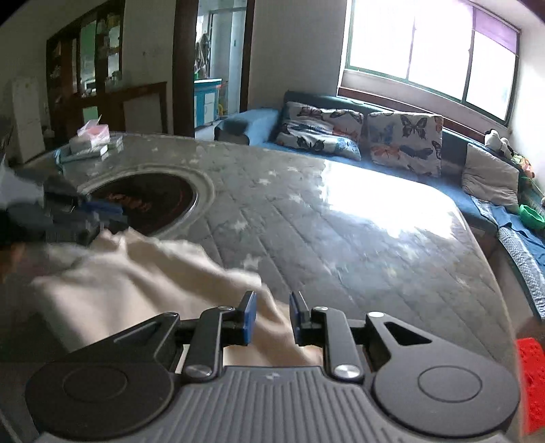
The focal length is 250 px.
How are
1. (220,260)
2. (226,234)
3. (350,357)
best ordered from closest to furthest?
(350,357)
(220,260)
(226,234)

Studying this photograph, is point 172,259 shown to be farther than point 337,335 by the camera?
Yes

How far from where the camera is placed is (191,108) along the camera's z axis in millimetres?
2374

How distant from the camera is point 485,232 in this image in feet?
3.748

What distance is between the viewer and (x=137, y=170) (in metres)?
0.450

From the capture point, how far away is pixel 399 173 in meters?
1.478

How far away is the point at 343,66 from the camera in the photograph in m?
1.993

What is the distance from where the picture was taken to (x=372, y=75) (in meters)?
1.981

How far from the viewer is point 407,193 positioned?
454mm

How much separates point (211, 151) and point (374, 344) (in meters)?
0.553

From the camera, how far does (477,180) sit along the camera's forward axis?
1.425m

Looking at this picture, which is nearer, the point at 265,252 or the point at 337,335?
the point at 337,335

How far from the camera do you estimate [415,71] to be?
1.874 m

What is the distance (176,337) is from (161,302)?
0.352ft

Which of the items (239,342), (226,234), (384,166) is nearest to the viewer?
(239,342)

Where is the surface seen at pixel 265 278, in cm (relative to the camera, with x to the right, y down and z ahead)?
(-0.9, 4.0, 25.1)

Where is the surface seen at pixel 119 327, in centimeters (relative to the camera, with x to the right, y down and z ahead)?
(-10.8, 6.1, 14.2)

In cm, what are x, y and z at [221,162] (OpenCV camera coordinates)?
(-10.9, -15.6, 49.1)

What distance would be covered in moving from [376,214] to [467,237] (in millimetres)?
182

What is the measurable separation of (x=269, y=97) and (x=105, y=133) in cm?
165.6

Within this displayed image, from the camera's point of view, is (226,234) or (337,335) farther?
(226,234)

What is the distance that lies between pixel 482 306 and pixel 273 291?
262mm

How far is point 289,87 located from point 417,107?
1213 millimetres
